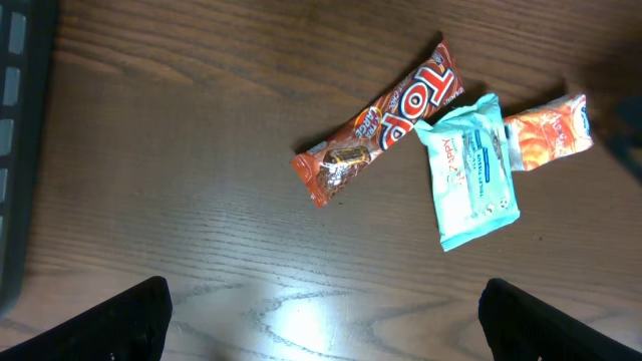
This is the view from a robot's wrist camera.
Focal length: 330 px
- how far left or right do the fingers have to go to be in line with the teal packet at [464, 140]
Report lengths in cm. Format: JSON Positive means right.
- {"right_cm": 12.1}
- What is the projected distance from the fingertips to the teal packet along the approach direction (cm)? Format: JSON
- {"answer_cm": 19.5}
